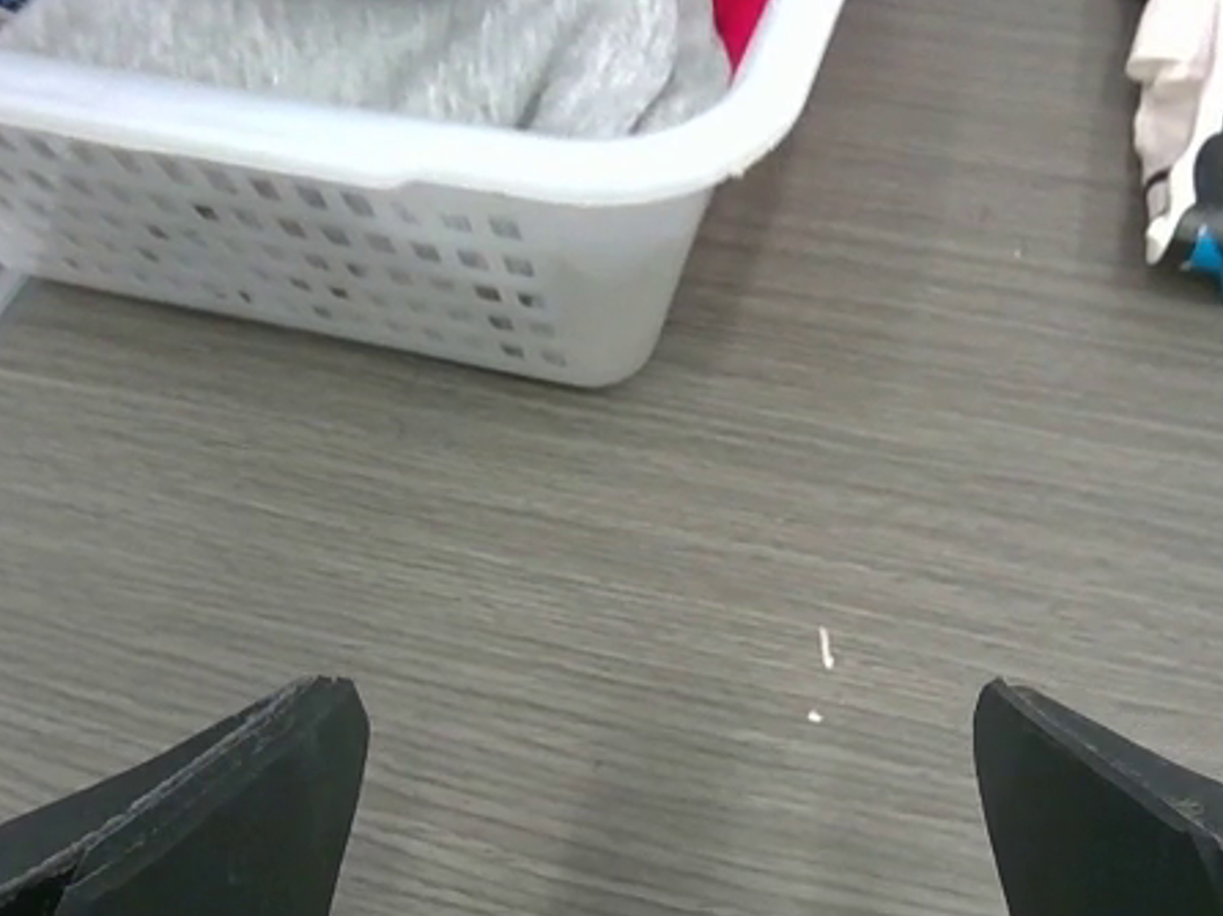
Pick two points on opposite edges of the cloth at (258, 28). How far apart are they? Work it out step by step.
Physical span ≈ 14.9 cm
Edges: (6, 28), (711, 28)
Span in pixels = 711 - 6 = 705 px
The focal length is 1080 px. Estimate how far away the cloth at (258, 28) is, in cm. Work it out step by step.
Depth = focal length * physical span / span in pixels = 1080 * 14.9 / 705 = 22.8 cm
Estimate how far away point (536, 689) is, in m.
0.243
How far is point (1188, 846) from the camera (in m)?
0.090
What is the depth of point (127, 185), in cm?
22.9
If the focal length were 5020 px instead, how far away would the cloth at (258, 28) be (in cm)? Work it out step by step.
Depth = focal length * physical span / span in pixels = 5020 * 14.9 / 705 = 106.1 cm
